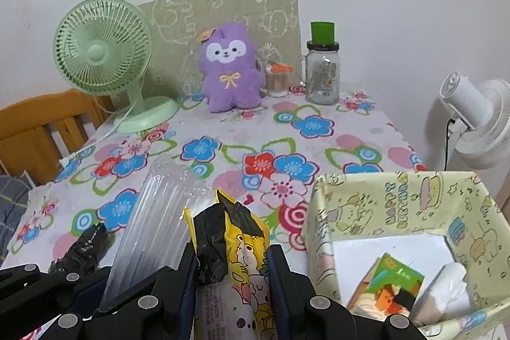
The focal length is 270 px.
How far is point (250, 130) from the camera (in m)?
0.510
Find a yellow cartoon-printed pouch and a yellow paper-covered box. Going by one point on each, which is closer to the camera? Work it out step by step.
Yellow cartoon-printed pouch: at (236, 336), depth ~ 7.6 cm
Yellow paper-covered box: at (454, 206), depth ~ 22.4 cm
Comparison: 7.6 < 22.4
Closer to the camera: yellow cartoon-printed pouch
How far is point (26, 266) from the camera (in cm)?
10.4
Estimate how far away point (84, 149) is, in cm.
55.8
